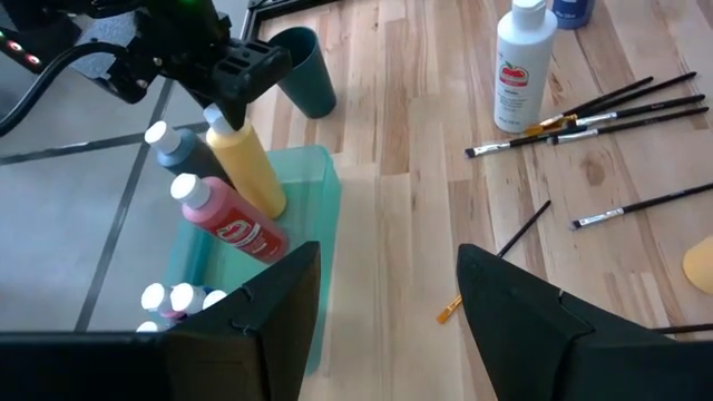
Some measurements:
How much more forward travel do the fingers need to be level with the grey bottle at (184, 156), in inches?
10.9 in
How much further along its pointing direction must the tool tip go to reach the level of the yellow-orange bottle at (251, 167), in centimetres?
29.3 cm
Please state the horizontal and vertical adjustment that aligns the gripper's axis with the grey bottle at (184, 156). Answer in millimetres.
196 mm to the left, then 28 mm down
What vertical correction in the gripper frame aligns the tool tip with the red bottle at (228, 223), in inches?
3.2 in down
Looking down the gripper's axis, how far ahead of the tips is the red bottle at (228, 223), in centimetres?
22.2 cm
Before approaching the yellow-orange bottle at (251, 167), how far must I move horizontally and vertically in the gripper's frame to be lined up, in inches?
5.1 in to the left, then 1.7 in down
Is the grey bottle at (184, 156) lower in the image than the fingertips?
no
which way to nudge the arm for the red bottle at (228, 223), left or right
left
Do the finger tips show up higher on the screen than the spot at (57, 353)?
yes
